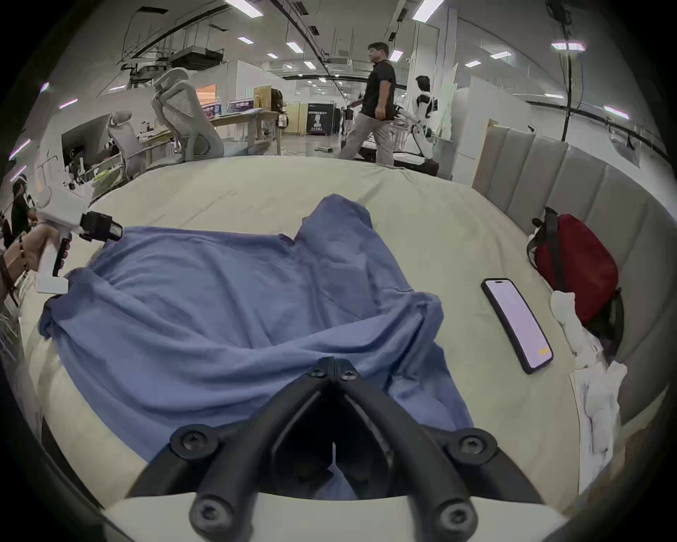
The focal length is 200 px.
**Which has more distance from the camera: the spot at (407, 229) or the spot at (431, 254)?**
the spot at (407, 229)

**Tell me the distance between the spot at (226, 377) and the spot at (431, 254). (in cm)**
approx. 31.7 cm

**How far is the spot at (248, 203) away from the spot at (250, 303) in cm?**
approx. 29.1 cm

**Please tell me the depth of the spot at (250, 303) as seen from the camera. (in cm)**
approx. 18.0 cm

**Let me know the depth of the spot at (286, 121). (in cm)**
approx. 161.3 cm

**Compute the depth of the spot at (226, 377) in camera coordinates. (in cm)**
approx. 12.0 cm

**I want to know how far the spot at (310, 269) is from the camera. (in cm)**
approx. 22.6 cm

**From where this photo was taken, how far away is the spot at (248, 203) in cm?**
approx. 38.7 cm

